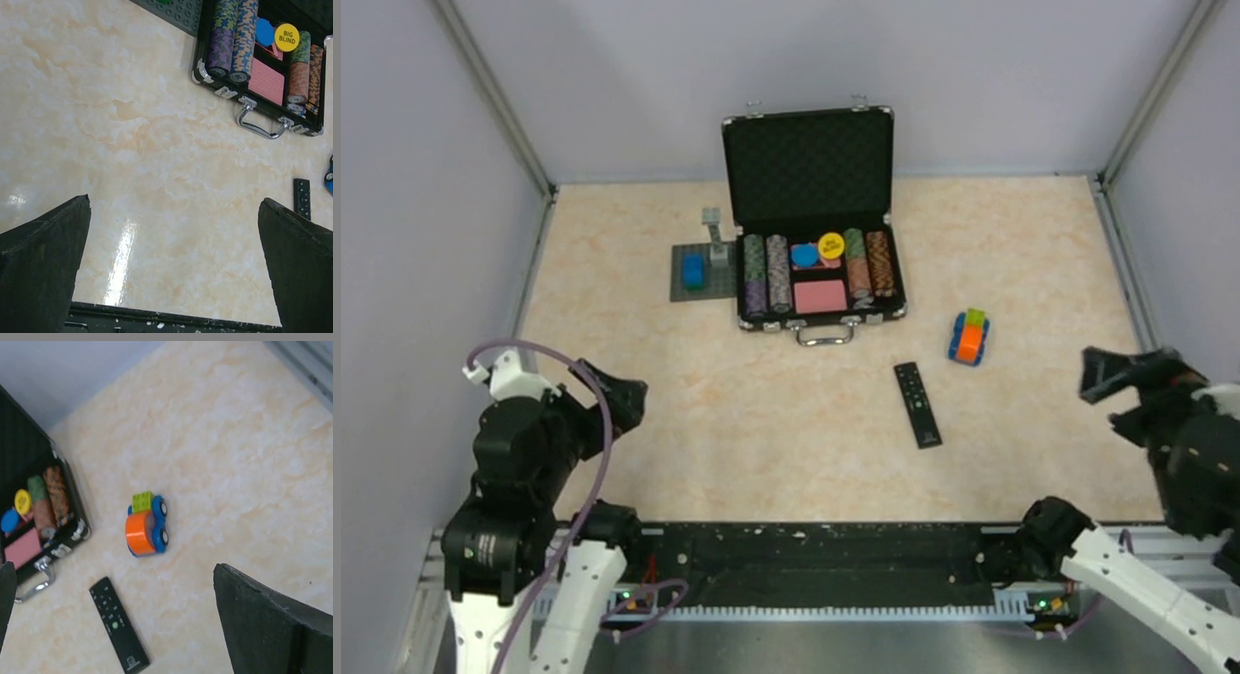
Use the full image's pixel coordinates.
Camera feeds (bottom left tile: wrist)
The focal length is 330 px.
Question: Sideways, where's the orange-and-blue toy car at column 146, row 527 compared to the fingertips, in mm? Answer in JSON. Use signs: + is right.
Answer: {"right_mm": 39}

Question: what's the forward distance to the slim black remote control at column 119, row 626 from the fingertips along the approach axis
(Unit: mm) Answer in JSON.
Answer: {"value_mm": 117}

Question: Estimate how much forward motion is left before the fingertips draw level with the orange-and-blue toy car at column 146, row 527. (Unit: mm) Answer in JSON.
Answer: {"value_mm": 221}

